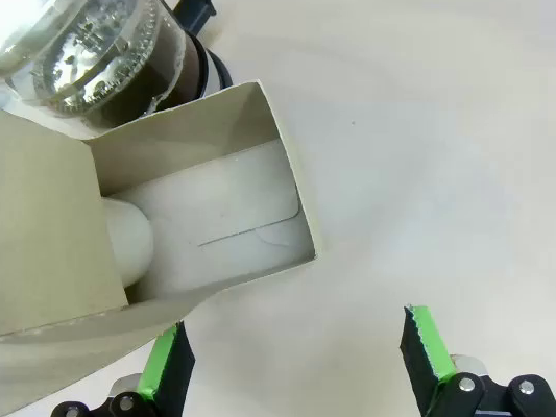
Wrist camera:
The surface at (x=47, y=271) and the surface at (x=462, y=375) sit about 0.141 metres from each other.
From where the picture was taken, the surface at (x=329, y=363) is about 0.229 metres away.
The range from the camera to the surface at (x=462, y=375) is 0.087 metres.
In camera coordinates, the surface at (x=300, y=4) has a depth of 0.263 metres.
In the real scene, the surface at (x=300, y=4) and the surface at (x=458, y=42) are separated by 0.122 metres, point to point.
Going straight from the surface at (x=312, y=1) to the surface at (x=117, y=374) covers 0.324 metres.
